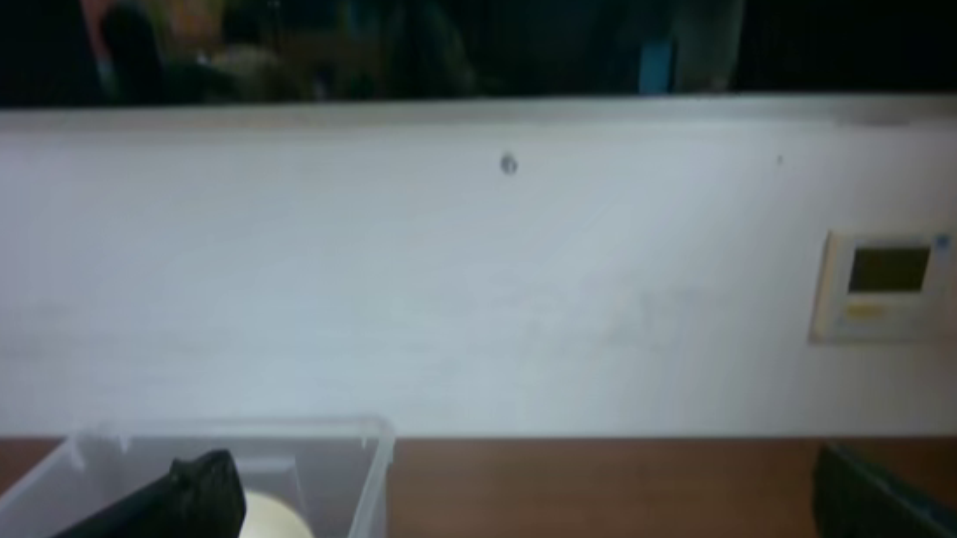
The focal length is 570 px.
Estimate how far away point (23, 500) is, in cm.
42.3
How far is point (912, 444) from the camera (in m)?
0.670
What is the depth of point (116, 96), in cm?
59.4
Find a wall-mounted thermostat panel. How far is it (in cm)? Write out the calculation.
Pixel: (884, 283)
Edge pixels: (821, 286), (947, 286)
Span in the image = 947 - 821 = 126 px
Physical span ~ 13.9 cm
Distance from the camera = focal length * physical span / span in the image = 570 * 13.9 / 126 = 62.9 cm
